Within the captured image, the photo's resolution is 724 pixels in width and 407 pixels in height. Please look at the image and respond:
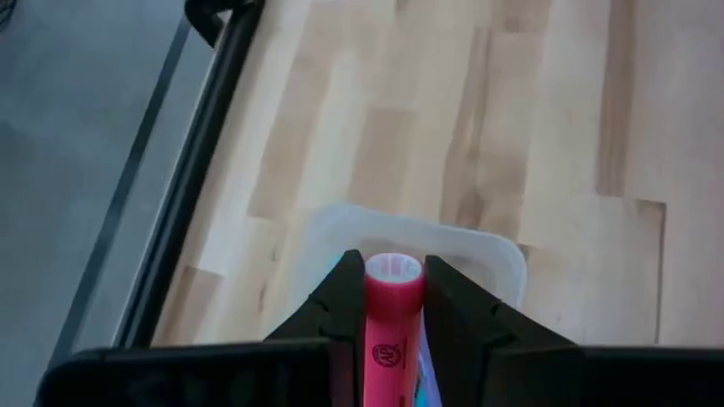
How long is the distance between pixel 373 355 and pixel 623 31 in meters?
0.32

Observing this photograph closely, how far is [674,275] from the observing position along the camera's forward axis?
228 millimetres

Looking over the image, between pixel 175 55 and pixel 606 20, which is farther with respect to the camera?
pixel 175 55

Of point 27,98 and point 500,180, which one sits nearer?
point 500,180

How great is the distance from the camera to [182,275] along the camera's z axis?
1.067 feet

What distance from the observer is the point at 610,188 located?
0.824ft

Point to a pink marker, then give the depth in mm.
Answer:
(391, 322), 98 mm

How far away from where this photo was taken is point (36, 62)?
2.14 m

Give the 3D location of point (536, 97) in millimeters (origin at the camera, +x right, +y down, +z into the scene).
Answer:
(133, -85, 282)

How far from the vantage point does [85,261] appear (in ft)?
5.47

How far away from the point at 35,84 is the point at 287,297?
8.828 feet

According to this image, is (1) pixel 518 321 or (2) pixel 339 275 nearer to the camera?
(1) pixel 518 321

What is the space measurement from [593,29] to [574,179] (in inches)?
4.96

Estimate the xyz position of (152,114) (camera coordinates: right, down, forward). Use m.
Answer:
(-1.052, -0.456, 1.795)

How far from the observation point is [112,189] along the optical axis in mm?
1736

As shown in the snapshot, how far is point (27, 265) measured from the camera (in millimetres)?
1750

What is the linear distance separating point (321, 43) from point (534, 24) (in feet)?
0.62

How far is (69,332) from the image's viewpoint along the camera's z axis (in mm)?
1591
